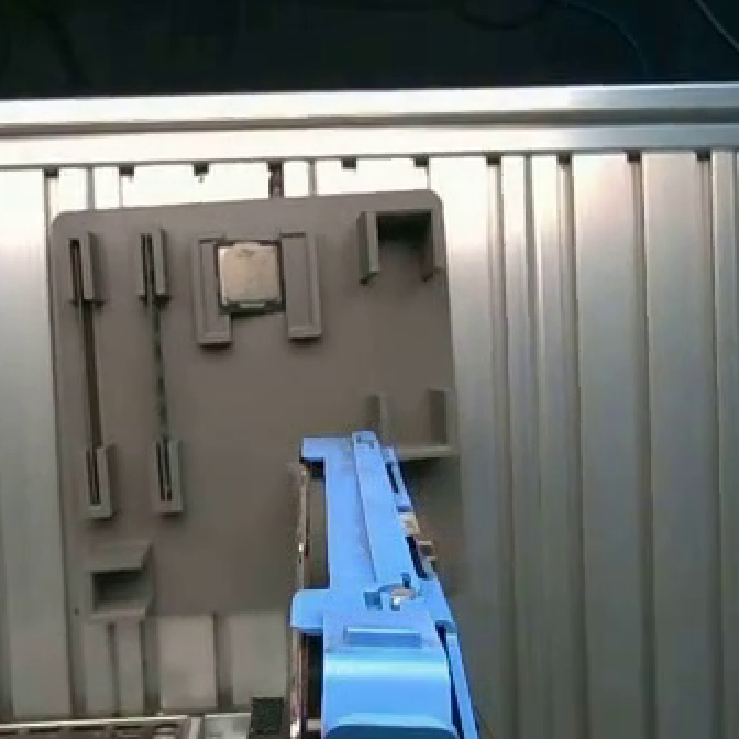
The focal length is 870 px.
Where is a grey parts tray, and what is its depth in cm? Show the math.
Position in the image: (225, 333)
Edges: (245, 203), (268, 609)
Apparent span = √((268 - 245)² + (609 - 203)²) = 407 px
Actual span ≈ 21.8 cm
Distance from the camera = focal length × actual span / apparent span = 870 × 21.8 / 407 = 46.6 cm
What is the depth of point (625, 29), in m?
1.329
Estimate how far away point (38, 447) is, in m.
0.468
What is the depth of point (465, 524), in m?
0.481
